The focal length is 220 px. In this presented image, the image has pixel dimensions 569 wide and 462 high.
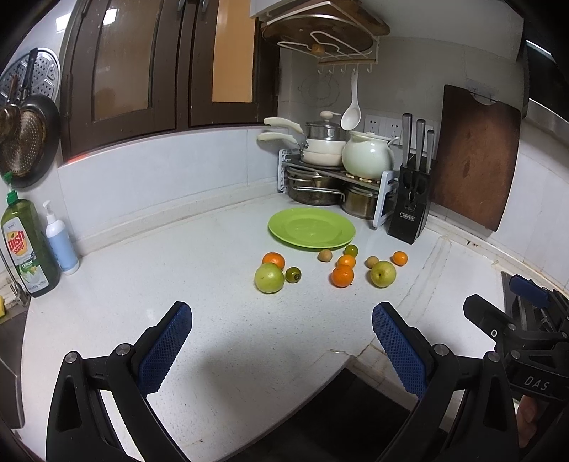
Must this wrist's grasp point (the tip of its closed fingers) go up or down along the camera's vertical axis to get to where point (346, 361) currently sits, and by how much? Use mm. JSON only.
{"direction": "down", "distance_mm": 127}

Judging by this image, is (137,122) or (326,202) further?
(326,202)

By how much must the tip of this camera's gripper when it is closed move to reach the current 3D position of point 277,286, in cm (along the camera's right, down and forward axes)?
(-0.7, 4.0, 22.5)

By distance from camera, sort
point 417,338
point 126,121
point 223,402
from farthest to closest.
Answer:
point 126,121 > point 223,402 > point 417,338

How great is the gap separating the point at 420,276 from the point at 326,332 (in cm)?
26.9

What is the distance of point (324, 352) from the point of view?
0.267 metres

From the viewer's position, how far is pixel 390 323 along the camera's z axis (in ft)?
0.280

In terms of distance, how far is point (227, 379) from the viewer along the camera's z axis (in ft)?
0.740

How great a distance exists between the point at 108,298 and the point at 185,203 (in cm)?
36.8

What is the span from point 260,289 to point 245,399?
18.5cm

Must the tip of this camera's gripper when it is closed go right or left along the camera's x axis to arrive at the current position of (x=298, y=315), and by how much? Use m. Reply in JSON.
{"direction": "right", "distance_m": 0.026}

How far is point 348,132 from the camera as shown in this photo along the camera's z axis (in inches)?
27.42

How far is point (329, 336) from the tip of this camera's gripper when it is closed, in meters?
0.201

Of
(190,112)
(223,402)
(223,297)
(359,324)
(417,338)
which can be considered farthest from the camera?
(190,112)

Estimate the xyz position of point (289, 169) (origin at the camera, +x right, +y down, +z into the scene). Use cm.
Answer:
(2.4, -24.4, 71.6)

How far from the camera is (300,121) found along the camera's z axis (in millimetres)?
743

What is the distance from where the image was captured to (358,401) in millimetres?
230

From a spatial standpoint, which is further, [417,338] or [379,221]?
[379,221]

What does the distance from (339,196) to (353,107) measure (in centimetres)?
31.4

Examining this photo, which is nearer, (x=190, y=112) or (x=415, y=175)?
(x=415, y=175)

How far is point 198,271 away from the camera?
0.405 m

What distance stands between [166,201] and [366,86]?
0.772 m

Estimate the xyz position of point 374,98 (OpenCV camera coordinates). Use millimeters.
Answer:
(326, -504, 601)

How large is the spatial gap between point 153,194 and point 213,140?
0.773 feet

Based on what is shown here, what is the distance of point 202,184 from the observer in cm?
62.5

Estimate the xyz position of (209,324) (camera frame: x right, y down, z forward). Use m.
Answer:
(-0.109, 0.125, 0.300)

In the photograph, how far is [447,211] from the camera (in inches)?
22.23
